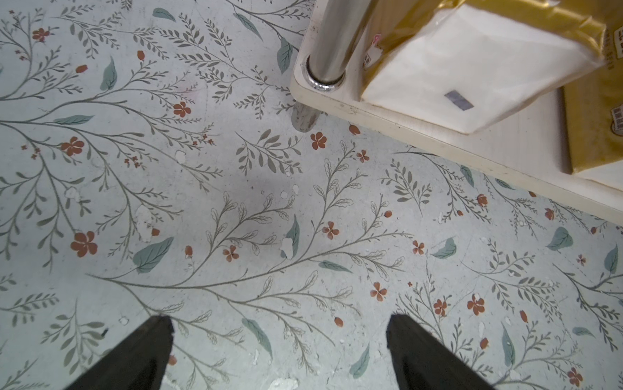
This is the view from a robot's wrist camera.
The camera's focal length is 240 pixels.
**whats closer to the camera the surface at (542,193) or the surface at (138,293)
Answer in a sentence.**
The surface at (138,293) is closer.

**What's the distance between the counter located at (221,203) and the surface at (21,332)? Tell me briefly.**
Roughly 153 millimeters.

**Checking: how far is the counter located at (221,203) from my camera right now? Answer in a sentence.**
I'd say 188 millimeters.

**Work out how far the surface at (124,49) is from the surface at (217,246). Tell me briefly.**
Roughly 188 millimeters in a straight line.

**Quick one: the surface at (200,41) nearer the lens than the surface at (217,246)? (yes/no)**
no

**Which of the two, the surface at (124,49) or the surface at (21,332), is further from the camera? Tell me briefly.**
the surface at (124,49)

